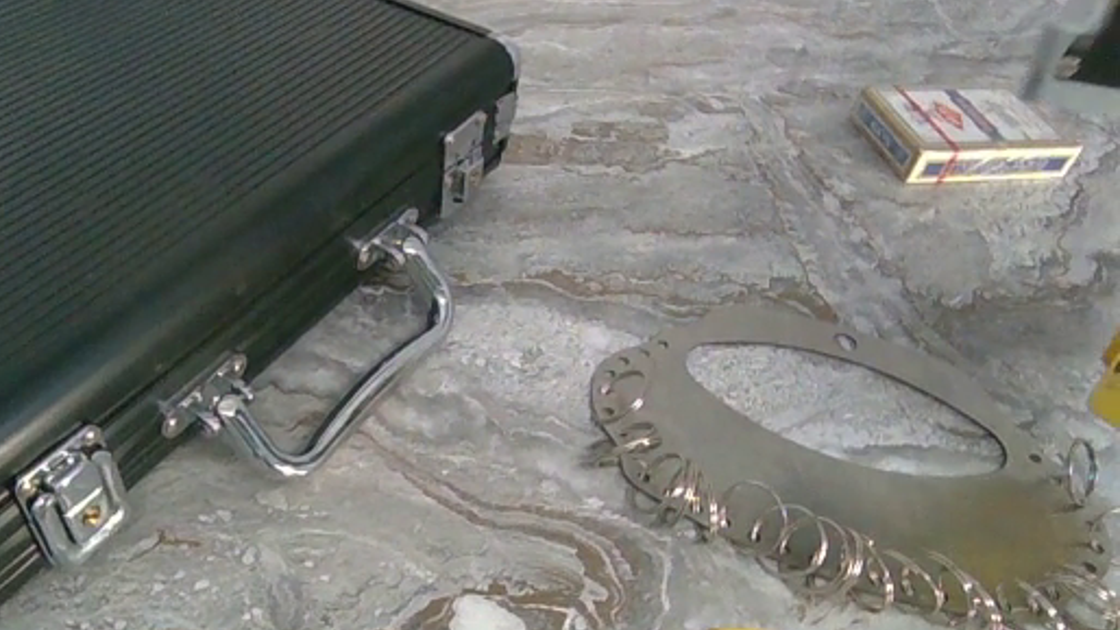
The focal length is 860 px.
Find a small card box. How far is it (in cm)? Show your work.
Position in the image: (968, 134)
Edge pixels: (866, 135), (1060, 135)
Apparent span = 1060 - 866 = 194 px
Physical span ≈ 9.0 cm
Depth = focal length · physical span / apparent span = 860 · 9.0 / 194 = 39.9 cm
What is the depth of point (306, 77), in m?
0.320
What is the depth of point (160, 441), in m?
0.259
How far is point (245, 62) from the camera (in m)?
0.324
